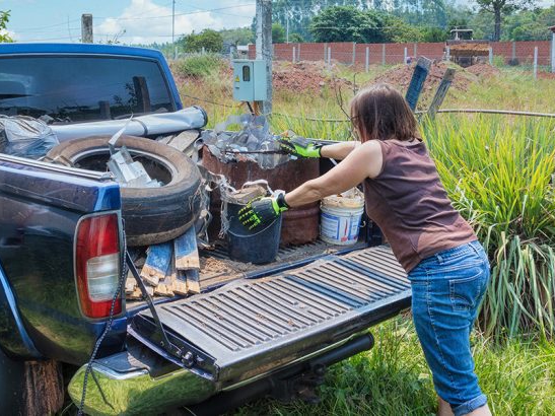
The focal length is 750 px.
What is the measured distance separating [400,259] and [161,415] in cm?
117

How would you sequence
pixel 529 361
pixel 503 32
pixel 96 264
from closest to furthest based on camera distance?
pixel 96 264
pixel 529 361
pixel 503 32

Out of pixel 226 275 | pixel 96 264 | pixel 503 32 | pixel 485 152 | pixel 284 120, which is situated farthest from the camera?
pixel 503 32

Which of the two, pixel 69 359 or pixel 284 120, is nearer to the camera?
pixel 69 359

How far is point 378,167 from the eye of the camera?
3075 mm

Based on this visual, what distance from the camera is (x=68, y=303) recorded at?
2.72 metres

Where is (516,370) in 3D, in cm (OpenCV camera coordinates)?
(123, 84, 388)

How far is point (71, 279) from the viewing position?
2686mm

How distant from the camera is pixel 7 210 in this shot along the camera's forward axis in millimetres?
2922

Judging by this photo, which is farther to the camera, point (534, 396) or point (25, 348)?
point (534, 396)

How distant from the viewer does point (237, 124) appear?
15.2 ft

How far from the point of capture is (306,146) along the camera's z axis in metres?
3.97

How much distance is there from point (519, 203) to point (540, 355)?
100 centimetres

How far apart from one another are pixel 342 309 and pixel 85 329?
3.40ft

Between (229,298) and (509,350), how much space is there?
6.15 feet

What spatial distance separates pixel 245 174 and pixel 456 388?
5.03ft

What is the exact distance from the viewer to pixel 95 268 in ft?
8.77

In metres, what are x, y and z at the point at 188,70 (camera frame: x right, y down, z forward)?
(-3.37, -5.19, 28.41)

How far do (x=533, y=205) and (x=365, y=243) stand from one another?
47.9 inches

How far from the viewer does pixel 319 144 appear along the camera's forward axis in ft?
13.6

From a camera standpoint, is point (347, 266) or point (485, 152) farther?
point (485, 152)

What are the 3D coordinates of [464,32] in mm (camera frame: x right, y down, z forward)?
(12211, -11452, 49275)

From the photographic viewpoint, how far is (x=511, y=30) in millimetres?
72234
